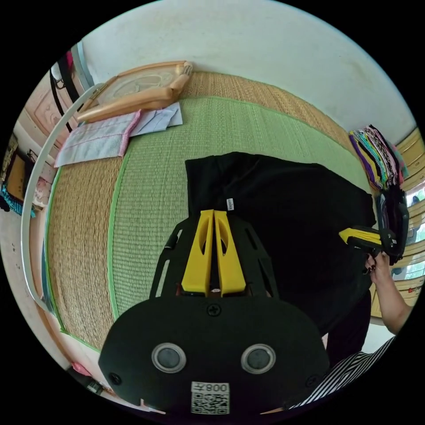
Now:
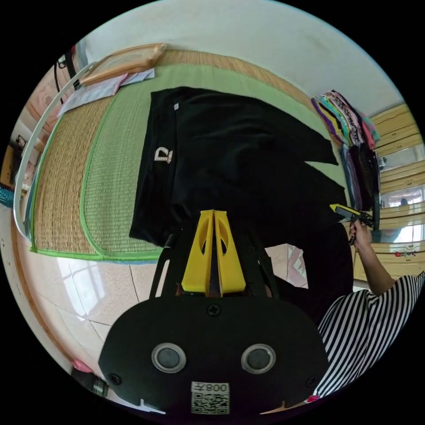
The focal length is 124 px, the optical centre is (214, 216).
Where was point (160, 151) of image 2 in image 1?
hidden
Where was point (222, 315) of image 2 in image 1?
on the gripper
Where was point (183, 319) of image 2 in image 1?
on the gripper
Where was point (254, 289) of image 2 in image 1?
on the gripper
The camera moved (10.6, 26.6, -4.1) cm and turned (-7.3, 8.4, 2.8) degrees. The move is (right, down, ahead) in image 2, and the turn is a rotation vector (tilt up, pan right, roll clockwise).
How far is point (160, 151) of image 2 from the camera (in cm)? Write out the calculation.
Match in image 1: hidden, so can't triangulate
Depth by eye ≈ 23.7 cm
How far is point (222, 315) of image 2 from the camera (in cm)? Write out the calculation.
Match in image 1: it moves with the camera, so can't triangulate
Depth by eye ≈ 4.5 cm
